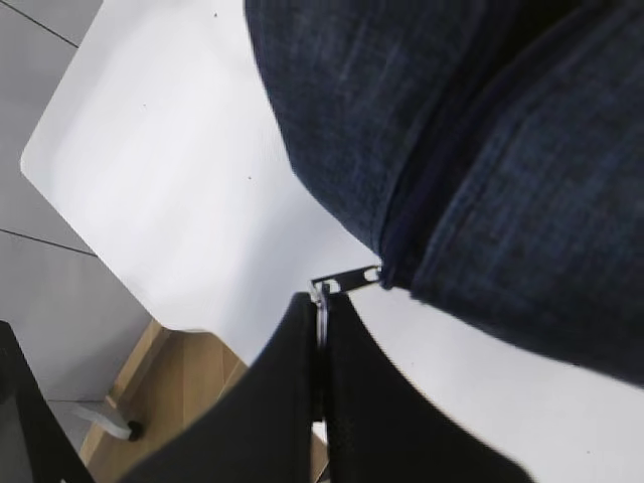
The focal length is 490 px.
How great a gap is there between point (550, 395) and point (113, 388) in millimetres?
1389

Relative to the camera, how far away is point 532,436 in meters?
0.219

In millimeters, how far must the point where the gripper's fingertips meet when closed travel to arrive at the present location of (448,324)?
153

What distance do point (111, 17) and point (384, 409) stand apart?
0.699 meters

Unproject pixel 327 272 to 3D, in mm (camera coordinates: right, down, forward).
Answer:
(2, 31, 313)

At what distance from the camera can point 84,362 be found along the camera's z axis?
1.266m

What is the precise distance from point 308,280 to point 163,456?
0.856 ft

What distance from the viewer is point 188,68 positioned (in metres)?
0.485

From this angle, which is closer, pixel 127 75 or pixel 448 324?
pixel 448 324

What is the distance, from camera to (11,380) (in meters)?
0.430

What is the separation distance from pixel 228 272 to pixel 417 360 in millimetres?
166

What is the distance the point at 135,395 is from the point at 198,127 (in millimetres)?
1192

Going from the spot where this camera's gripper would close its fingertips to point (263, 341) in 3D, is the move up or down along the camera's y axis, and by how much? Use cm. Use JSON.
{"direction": "down", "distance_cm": 5.3}

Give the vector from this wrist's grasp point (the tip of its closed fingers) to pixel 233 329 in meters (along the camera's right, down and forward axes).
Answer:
(-0.063, 0.050, 0.227)

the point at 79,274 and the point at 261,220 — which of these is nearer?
the point at 261,220

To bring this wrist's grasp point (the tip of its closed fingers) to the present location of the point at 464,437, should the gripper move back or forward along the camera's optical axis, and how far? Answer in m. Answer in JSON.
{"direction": "back", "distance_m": 0.057}

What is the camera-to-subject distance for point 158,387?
135.4cm

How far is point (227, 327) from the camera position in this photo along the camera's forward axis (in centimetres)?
35.3

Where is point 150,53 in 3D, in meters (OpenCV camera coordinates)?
(-0.190, -0.185, 0.543)

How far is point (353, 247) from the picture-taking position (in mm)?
306

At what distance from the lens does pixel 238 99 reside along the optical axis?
42.1 cm

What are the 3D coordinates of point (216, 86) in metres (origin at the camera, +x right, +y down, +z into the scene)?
(-0.097, -0.124, 0.447)

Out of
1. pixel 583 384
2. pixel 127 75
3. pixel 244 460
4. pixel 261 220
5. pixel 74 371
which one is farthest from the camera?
pixel 74 371

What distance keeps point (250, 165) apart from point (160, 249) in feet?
0.381

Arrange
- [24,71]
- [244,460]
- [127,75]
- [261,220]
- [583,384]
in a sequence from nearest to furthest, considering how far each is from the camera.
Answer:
1. [244,460]
2. [583,384]
3. [261,220]
4. [127,75]
5. [24,71]

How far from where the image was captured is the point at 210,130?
432 millimetres

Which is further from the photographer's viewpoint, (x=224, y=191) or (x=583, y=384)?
(x=224, y=191)
